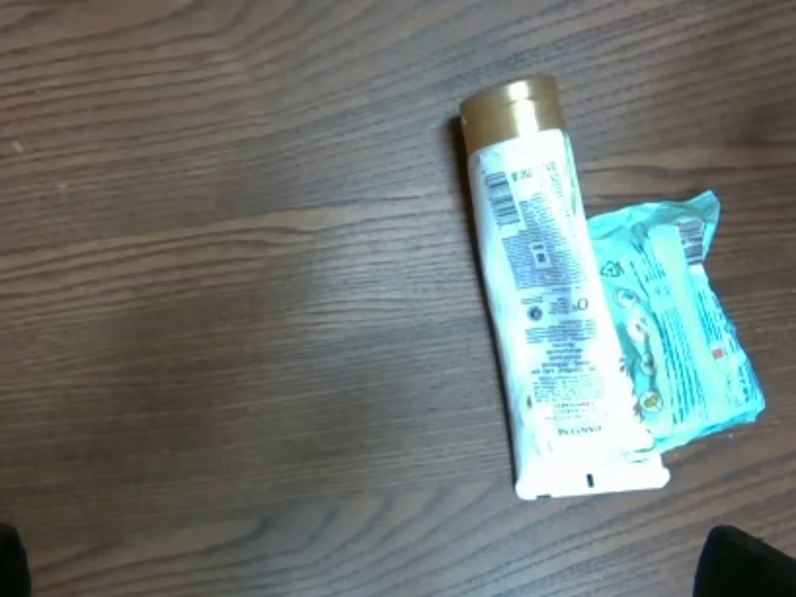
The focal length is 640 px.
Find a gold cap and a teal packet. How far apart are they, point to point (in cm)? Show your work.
Gold cap: at (510, 110), depth ≈ 29.4 cm
Teal packet: at (687, 363), depth ≈ 31.8 cm
Offset in the image plane ≈ 15.3 cm
Depth offset = 31.8 - 29.4 = 2.4 cm
Straight-line distance = sqrt(offset in the image plane^2 + depth offset^2) = sqrt(15.3^2 + 2.4^2) = 15.5 cm
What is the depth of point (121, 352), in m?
0.341
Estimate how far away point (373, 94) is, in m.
0.333
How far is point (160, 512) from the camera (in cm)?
34.9
